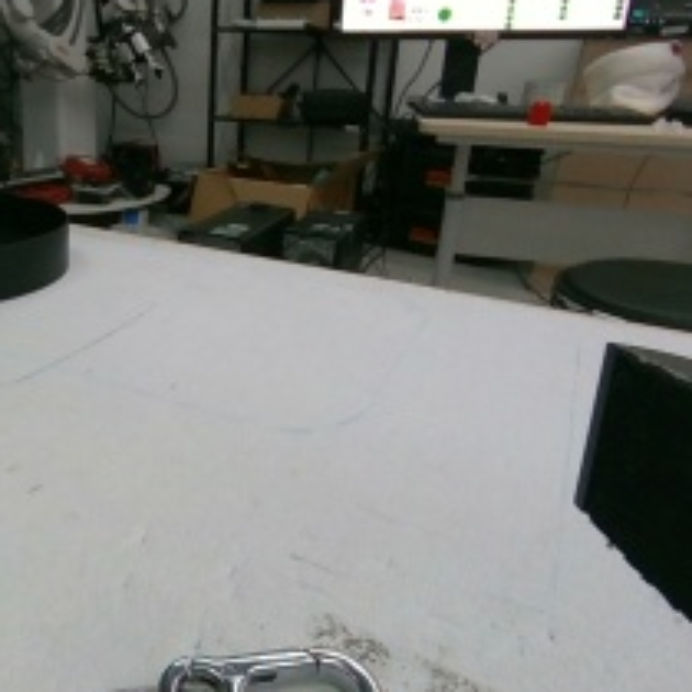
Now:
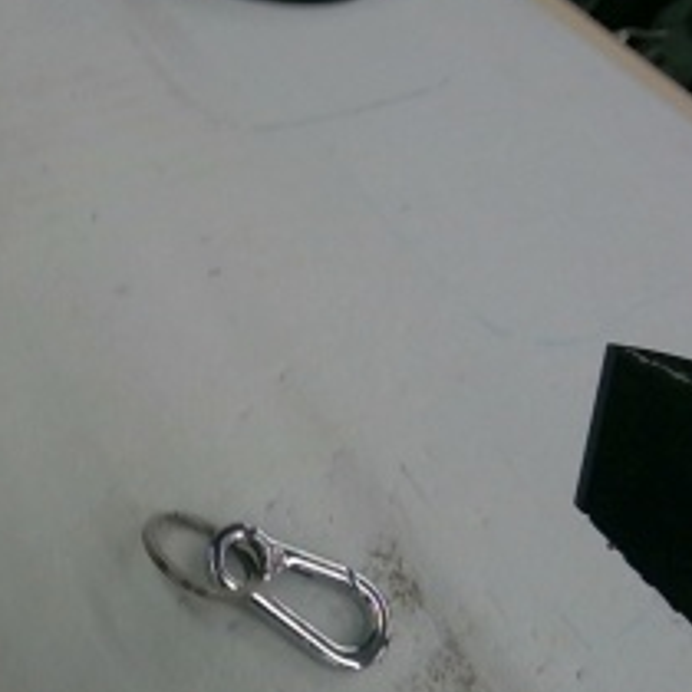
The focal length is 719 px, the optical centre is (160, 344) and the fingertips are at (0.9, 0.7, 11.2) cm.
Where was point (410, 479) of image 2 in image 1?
[307, 562]
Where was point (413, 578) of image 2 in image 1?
[366, 636]
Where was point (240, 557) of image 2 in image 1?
out of view
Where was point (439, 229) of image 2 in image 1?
[210, 388]
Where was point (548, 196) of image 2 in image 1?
[276, 340]
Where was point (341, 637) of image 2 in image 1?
out of view
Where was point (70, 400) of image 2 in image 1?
out of view
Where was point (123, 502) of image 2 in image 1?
out of view
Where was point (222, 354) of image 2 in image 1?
[77, 544]
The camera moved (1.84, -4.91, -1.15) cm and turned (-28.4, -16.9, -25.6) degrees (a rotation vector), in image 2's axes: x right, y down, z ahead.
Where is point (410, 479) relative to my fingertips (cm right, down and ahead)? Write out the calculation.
Match in image 1: (307, 562)
Lens distortion: small
Corrected for the turn = (307, 562) rotated by (28.4, 16.9, 25.6) degrees = (495, 304)
Disparity in y = 304 - 479 = -175 px
Pixels from centre = 304 - 344 = -40 px
Depth = (focal length * move down - pixels from centre * move ahead) / disparity = (719 * (-4.91) - (-40) * (-1.15)) / (-175) = (-3530.29 - 46) / (-175) = -3576.29 / (-175) = 20.4 cm
Right of the camera = (x - centre x) * depth / focal length = (410 - 160) * 20.4 / 719 = 7.1 cm
Down from the camera = (y - centre y) * depth / focal length = (479 - 344) * 20.4 / 719 = 3.8 cm
Offset = (right, down, depth) - fingertips = (7.1, 3.8, 20.4) - (0.9, 0.7, 11.2) = (6.2, 3.1, 9.2) cm
Would the fingertips close on that exact spot? no
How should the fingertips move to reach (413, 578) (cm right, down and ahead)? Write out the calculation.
Match in image 1: (366, 636)
Lens distortion: small
Corrected for the turn = (366, 636) rotated by (28.4, 16.9, 25.6) degrees = (508, 392)
Disparity in y = 392 - 578 = -186 px
Pixels from centre = 392 - 344 = 48 px
Depth = (focal length * move down - pixels from centre * move ahead) / disparity = (719 * (-4.91) - 48 * (-1.15)) / (-186) = (-3530.29 - (-55.2)) / (-186) = -3475.09 / (-186) = 18.7 cm
Right of the camera = (x - centre x) * depth / focal length = (413 - 160) * 18.7 / 719 = 6.6 cm
Down from the camera = (y - centre y) * depth / focal length = (578 - 344) * 18.7 / 719 = 6.1 cm
Offset = (right, down, depth) - fingertips = (6.6, 6.1, 18.7) - (0.9, 0.7, 11.2) = (5.7, 5.4, 7.5) cm
Would the fingertips close on that exact spot? no
